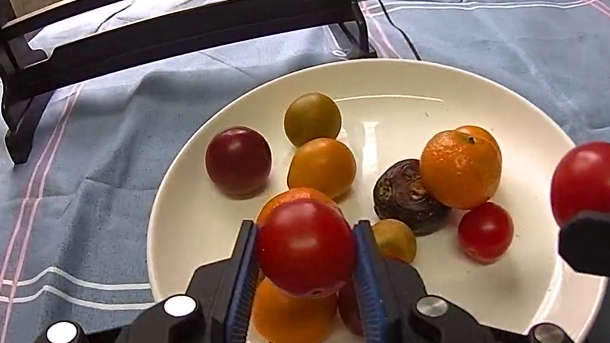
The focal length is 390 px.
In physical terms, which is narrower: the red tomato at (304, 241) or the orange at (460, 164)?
the red tomato
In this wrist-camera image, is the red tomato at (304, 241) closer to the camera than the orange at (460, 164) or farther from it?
closer
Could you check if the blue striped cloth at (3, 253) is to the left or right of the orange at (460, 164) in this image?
left
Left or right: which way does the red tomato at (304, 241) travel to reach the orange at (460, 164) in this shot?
right
